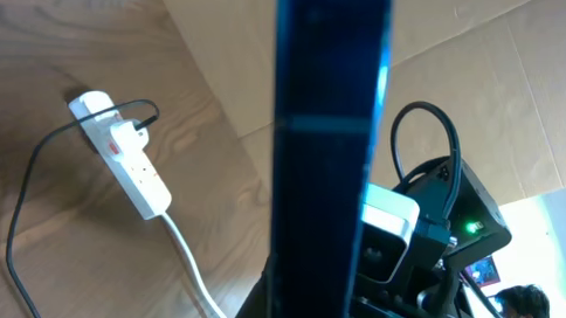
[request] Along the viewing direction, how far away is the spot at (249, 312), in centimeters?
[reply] 7.5 cm
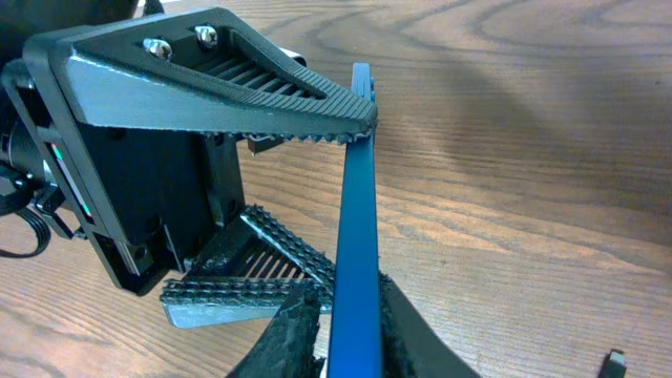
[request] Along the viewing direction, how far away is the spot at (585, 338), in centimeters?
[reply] 26.4 cm
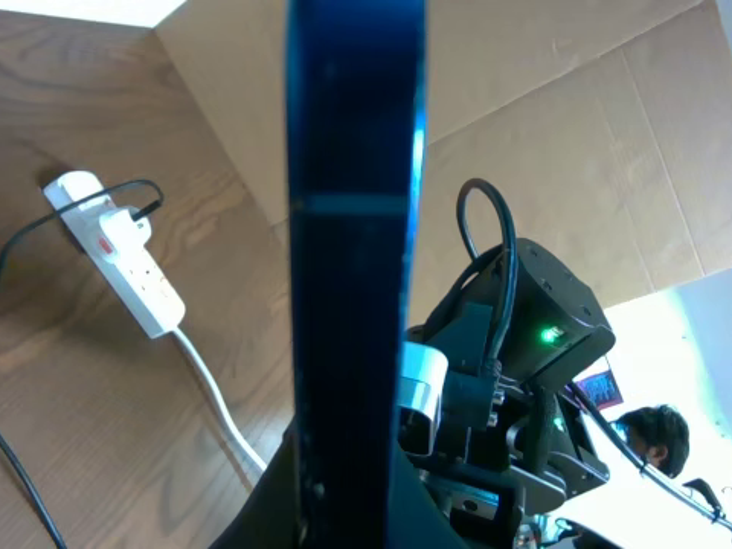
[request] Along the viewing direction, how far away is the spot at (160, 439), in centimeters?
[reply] 52.6 cm
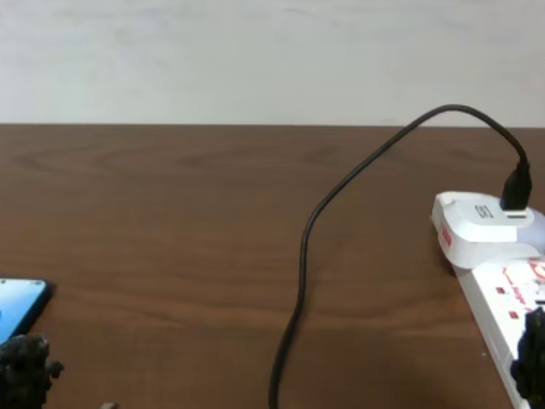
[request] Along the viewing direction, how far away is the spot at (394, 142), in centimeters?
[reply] 55.8 cm
